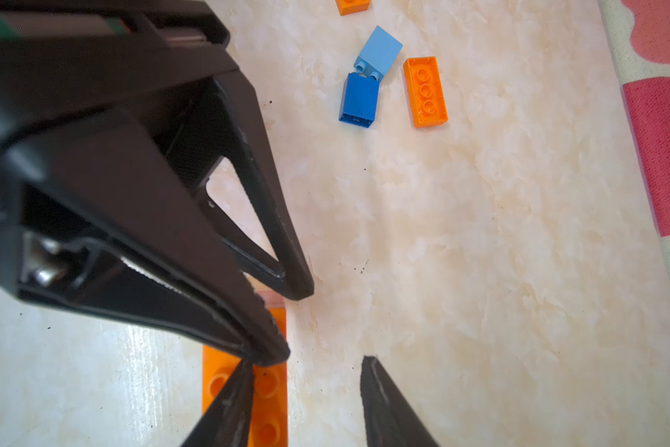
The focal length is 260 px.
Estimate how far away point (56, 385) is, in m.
0.203
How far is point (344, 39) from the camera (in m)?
0.267
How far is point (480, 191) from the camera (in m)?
0.276
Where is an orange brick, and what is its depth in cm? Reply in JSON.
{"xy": [421, 69], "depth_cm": 26.4}
